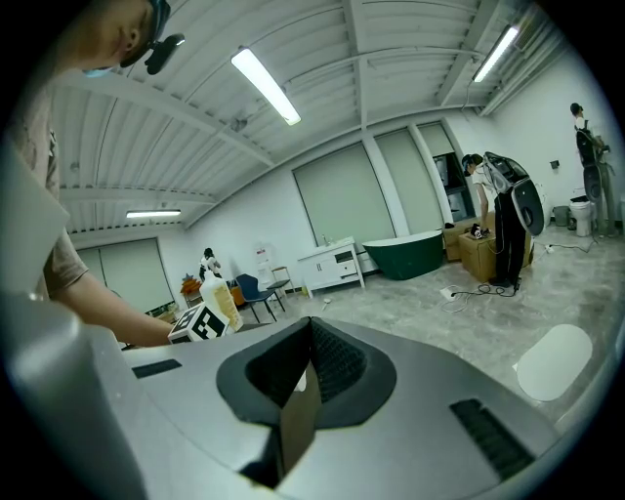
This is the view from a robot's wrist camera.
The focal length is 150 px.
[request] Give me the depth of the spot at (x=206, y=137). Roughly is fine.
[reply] 5 feet
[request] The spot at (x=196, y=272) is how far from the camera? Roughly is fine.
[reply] 13 feet
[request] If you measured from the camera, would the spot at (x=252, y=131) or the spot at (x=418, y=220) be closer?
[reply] The spot at (x=252, y=131)
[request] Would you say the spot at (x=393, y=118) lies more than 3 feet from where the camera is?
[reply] Yes
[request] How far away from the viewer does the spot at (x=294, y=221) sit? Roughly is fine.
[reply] 10 feet
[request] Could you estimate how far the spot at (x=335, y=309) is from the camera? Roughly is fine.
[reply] 7 feet
